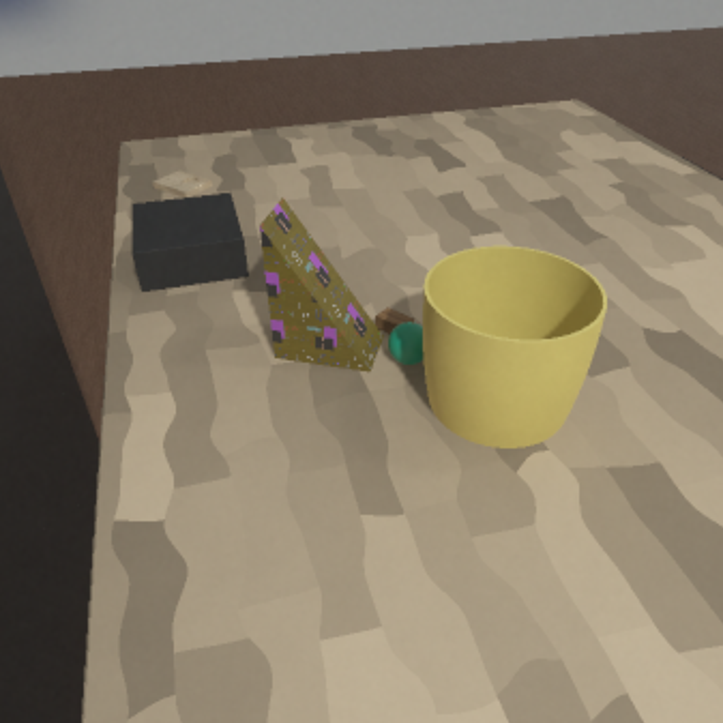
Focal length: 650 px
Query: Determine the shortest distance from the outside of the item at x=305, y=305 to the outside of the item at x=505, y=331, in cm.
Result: 6.1
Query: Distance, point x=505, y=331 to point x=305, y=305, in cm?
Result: 20.0
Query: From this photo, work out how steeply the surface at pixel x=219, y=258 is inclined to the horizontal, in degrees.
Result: 90
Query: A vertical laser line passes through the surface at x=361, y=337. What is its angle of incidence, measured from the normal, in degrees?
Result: 56
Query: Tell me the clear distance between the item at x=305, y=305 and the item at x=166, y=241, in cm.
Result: 12.0
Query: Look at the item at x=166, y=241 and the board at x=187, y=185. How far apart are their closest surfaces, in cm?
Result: 11.9
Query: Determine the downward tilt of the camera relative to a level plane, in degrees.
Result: 38
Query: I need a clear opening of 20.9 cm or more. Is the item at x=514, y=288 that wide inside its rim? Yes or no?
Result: no
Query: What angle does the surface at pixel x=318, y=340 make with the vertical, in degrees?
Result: 0
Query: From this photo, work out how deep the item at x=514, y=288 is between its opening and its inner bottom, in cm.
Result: 11.3
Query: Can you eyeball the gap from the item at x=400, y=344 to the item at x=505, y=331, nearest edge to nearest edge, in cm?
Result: 1.0
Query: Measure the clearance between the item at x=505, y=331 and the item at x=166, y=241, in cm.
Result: 27.7
